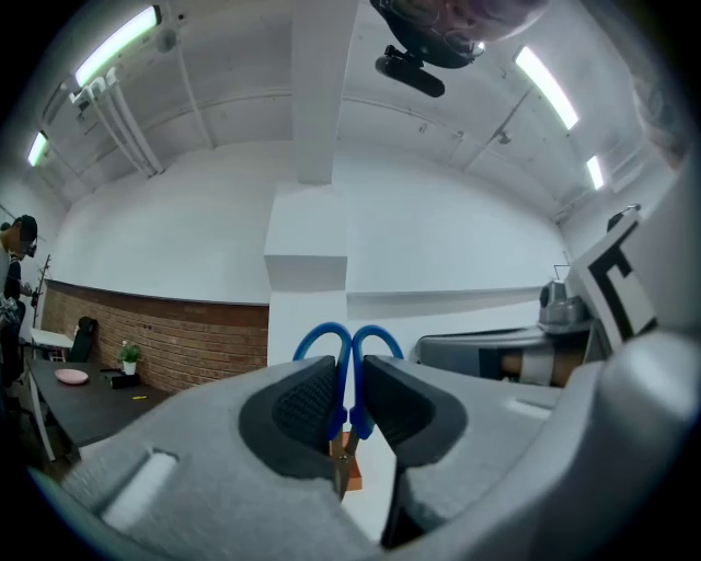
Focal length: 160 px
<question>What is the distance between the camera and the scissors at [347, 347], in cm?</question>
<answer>10.9 cm.</answer>
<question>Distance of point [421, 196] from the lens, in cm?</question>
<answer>132.1 cm.</answer>
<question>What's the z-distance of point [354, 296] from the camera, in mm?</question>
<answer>1009 mm.</answer>
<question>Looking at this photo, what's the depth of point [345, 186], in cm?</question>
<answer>118.0 cm.</answer>
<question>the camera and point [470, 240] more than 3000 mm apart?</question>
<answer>No.</answer>
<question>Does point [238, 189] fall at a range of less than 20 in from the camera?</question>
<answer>No.</answer>
